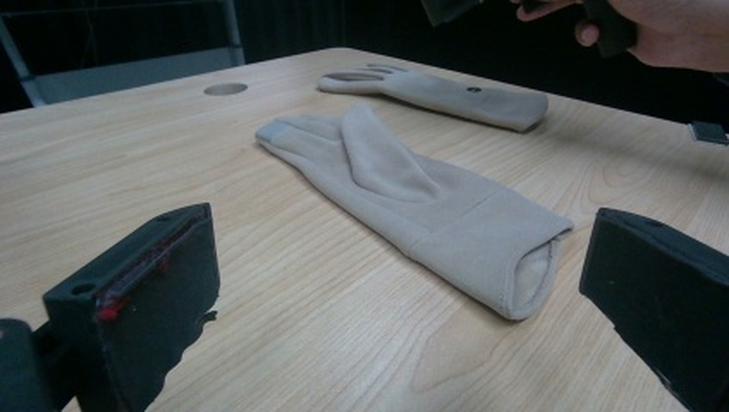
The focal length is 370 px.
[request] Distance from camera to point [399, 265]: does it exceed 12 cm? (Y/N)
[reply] Y
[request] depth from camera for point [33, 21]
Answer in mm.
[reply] 1249 mm
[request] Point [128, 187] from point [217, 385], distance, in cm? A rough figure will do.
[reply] 18 cm
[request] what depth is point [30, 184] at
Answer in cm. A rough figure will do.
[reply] 26 cm
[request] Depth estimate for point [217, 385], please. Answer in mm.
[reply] 137 mm
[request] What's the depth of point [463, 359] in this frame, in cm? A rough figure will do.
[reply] 15 cm
